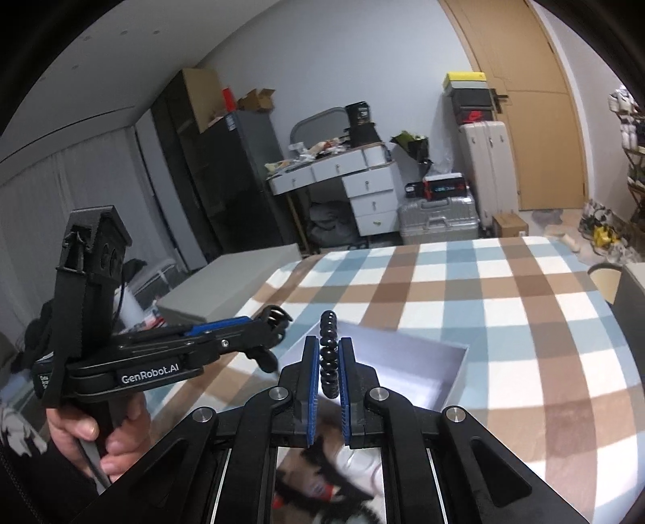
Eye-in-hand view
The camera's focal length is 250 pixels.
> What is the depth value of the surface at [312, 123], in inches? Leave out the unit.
72.4
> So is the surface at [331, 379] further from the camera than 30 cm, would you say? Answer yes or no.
no
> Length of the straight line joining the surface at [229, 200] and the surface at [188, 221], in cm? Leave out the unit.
86.8
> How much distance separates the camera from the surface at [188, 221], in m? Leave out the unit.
2.571
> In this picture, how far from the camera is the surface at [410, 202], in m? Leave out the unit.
1.347
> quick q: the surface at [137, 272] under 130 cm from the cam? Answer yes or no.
no
